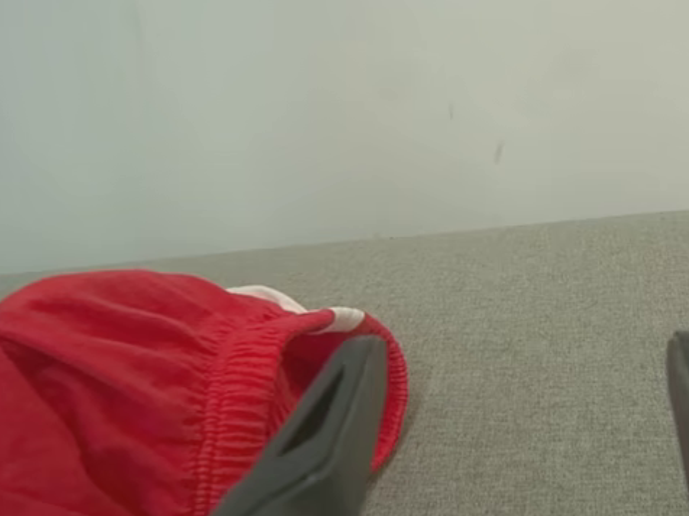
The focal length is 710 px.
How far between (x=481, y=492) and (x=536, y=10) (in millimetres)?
381

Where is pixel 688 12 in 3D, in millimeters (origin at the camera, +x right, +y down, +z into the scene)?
(234, -174, 456)

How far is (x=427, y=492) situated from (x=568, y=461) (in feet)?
0.154

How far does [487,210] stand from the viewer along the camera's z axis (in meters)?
0.577

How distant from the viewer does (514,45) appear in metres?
0.510

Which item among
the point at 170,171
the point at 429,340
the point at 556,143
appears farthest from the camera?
the point at 170,171

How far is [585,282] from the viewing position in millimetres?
323

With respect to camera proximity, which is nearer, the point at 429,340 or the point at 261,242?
the point at 429,340

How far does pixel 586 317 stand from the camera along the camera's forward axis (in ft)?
0.967

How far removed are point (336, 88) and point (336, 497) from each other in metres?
0.512

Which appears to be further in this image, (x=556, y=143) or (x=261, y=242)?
(x=261, y=242)

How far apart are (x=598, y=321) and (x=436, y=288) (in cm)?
9.1

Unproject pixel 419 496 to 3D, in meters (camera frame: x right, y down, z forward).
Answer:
(0.023, 0.077, 0.230)

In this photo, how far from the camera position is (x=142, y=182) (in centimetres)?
67.0

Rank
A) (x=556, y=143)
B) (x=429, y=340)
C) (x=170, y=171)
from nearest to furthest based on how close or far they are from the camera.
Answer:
(x=429, y=340), (x=556, y=143), (x=170, y=171)

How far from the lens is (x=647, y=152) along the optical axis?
1.672 feet

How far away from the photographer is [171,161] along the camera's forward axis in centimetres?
64.9

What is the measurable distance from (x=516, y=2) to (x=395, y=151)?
0.150m

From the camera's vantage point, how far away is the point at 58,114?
66.5 cm

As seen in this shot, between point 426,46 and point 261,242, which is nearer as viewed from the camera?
point 426,46

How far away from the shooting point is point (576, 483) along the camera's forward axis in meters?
0.214

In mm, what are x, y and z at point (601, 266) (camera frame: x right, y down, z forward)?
(124, 4, 334)

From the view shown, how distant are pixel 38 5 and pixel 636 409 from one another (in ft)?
1.856
